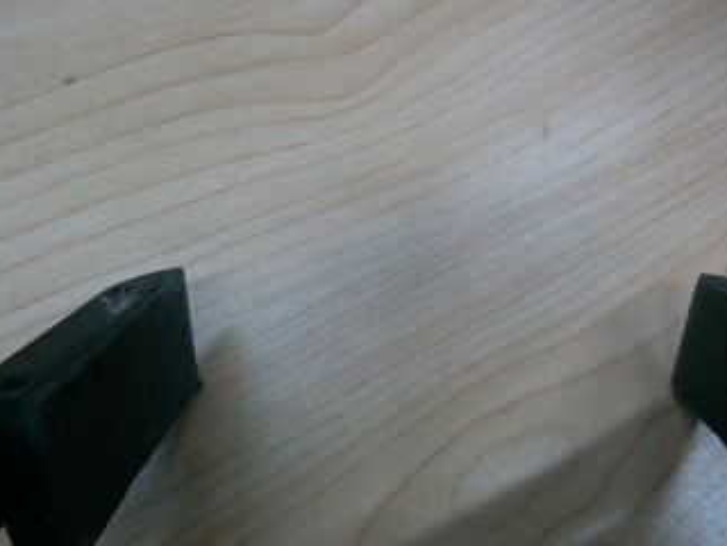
**Question:** I need to know which is nearer the camera, the spot at pixel (x=366, y=422) or the spot at pixel (x=435, y=187). Tell me briefly.
**Answer:** The spot at pixel (x=366, y=422) is closer.

**Question:** Out of the spot at pixel (x=541, y=69) and the spot at pixel (x=587, y=315), which is closer in? Tell me briefly.
**Answer:** The spot at pixel (x=587, y=315), by the look of it.

**Question:** Distance of the spot at pixel (x=535, y=73) from the lens? Tell me briefly.
**Answer:** I'd estimate 127 mm.

**Question:** dist the spot at pixel (x=505, y=483) to the spot at pixel (x=366, y=422)? Tell me briefly.
**Answer:** My estimate is 27 mm.

**Question:** Depth reading at the spot at pixel (x=444, y=110)? Tell me briefly.
**Answer:** The depth is 123 mm.

